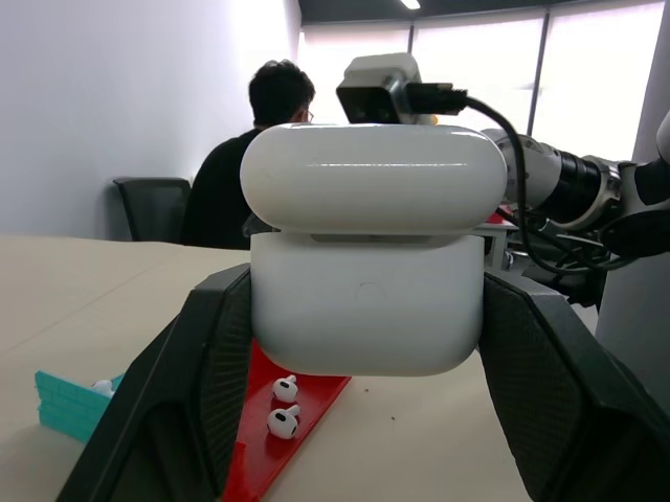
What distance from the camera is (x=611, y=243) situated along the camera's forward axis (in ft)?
1.140

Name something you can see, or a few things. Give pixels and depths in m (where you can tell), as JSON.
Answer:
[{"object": "person", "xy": [217, 195]}, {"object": "case", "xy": [366, 251], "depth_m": 0.085}]

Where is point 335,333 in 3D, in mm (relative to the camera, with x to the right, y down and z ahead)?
(1, 16, 85)

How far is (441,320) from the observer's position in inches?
3.28

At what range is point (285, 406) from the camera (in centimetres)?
29.3

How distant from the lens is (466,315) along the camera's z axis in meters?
0.085

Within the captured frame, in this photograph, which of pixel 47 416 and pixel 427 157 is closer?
pixel 427 157

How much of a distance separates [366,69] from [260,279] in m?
0.199

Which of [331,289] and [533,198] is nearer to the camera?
[331,289]

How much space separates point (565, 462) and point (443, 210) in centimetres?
4.6

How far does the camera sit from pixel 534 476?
0.069 m

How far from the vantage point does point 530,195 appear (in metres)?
0.340

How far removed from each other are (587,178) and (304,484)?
0.317m

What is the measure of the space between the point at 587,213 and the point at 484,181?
32.5 centimetres

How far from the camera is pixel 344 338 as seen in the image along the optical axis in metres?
0.085

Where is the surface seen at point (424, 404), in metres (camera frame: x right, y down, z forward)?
(0.075, 0.124, 0.337)

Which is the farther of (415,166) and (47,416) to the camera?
(47,416)

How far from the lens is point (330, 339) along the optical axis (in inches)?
3.35
